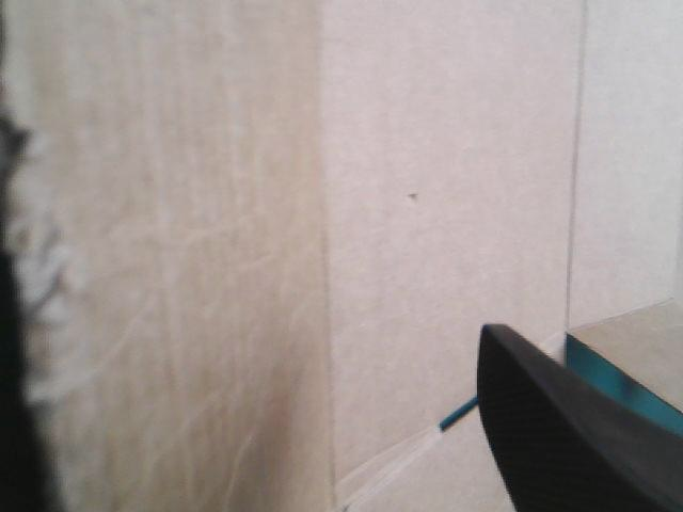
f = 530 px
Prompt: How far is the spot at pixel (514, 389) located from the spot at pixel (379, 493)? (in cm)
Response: I get 11.1 centimetres.

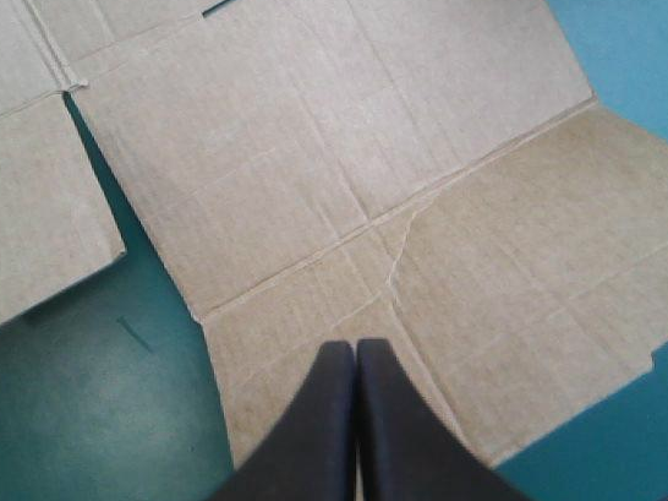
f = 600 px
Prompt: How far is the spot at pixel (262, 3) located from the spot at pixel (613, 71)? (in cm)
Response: I get 14.1 centimetres.

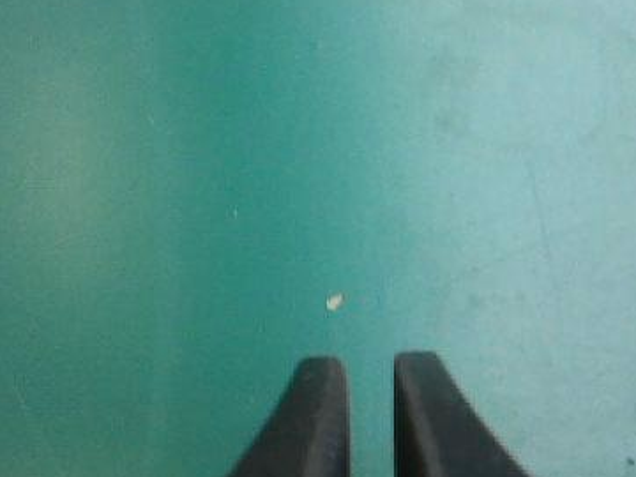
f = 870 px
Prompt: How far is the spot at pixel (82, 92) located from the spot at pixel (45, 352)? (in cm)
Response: I get 12.1 centimetres.

